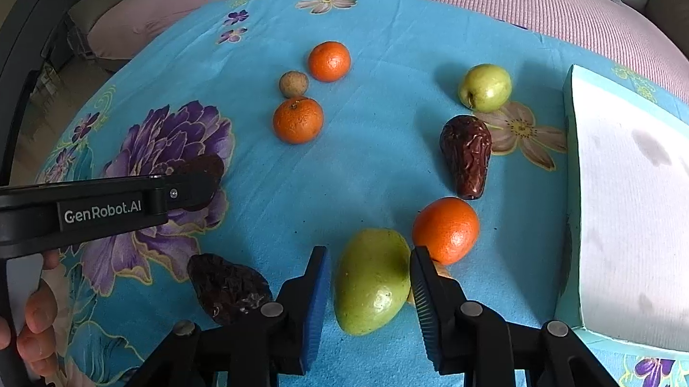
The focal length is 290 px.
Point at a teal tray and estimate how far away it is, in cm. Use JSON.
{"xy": [572, 186], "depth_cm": 15.6}
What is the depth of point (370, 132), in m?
0.211
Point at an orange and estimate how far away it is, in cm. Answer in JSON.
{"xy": [445, 231], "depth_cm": 13.6}
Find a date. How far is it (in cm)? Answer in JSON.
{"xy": [465, 157], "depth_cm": 16.7}
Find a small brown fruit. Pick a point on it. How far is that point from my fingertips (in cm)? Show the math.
Where the fingertips would meet: at (369, 260), depth ≈ 12.9 cm
Small brown fruit: at (293, 84), depth ≈ 23.2 cm
Ahead = object depth - fingertip depth = 23.2 - 12.9 = 10.3 cm
Right of the fingertips ≈ -6.3 cm
Down from the fingertips ≈ -11.6 cm
Total distance = √(ahead² + right² + down²) = √(10.3² + (-6.3)² + (-11.6)²) = 16.7 cm
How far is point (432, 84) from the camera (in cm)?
24.1
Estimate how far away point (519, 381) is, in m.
0.110
